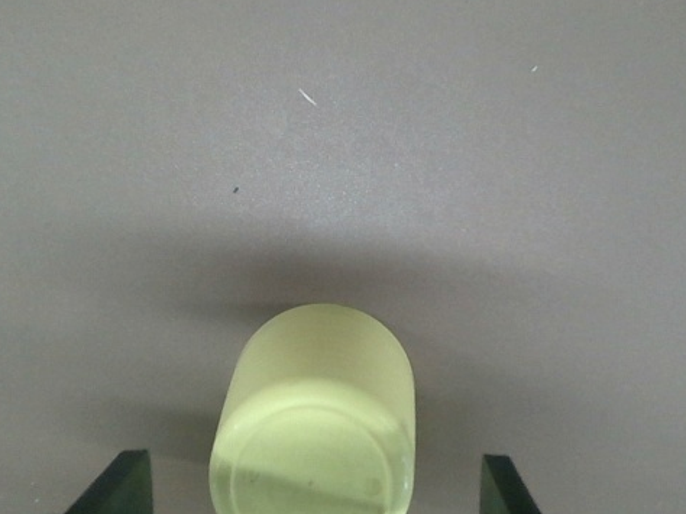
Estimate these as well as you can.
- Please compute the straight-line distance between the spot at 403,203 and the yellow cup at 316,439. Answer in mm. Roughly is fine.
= 111
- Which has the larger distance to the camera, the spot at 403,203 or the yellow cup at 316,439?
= spot at 403,203
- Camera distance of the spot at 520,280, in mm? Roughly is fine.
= 229
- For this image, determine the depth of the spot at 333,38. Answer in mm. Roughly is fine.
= 224
